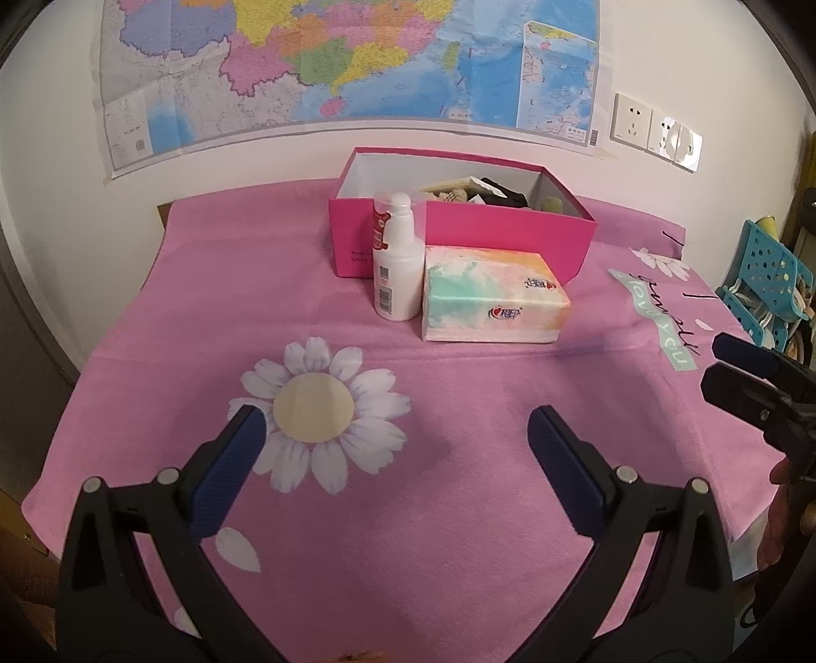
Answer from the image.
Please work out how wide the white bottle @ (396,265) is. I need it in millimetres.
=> 44 millimetres
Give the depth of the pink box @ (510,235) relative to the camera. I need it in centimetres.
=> 29.4 centimetres
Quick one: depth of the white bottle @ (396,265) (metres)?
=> 0.257 metres
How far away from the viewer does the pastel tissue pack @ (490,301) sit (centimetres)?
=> 24.0 centimetres
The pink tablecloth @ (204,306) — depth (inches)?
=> 12.2 inches
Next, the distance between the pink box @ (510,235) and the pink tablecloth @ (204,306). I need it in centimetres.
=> 34.0 centimetres
